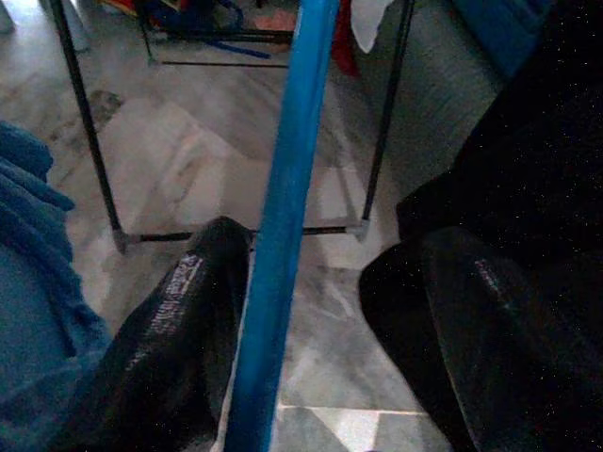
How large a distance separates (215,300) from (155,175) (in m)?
0.892

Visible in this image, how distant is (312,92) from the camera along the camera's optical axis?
0.089 metres

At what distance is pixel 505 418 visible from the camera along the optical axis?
0.063 meters

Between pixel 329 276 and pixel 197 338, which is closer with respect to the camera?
pixel 197 338

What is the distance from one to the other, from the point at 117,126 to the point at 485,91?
0.824m

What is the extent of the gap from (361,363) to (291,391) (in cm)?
14.1

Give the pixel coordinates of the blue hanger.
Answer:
[282, 187]

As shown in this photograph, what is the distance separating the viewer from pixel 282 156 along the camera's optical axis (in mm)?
84

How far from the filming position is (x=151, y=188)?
87.1 centimetres

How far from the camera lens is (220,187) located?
0.897 metres

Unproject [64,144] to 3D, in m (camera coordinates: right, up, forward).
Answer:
(-0.563, 0.179, 0.888)

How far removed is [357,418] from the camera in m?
0.663

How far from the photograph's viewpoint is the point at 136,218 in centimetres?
83.2

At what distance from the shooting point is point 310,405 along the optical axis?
66.3cm

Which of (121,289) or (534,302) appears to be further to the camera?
(121,289)

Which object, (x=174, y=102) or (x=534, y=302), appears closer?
(x=534, y=302)

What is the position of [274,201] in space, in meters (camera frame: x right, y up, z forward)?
(-0.006, 0.004, 0.080)

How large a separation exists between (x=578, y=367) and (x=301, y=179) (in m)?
0.058
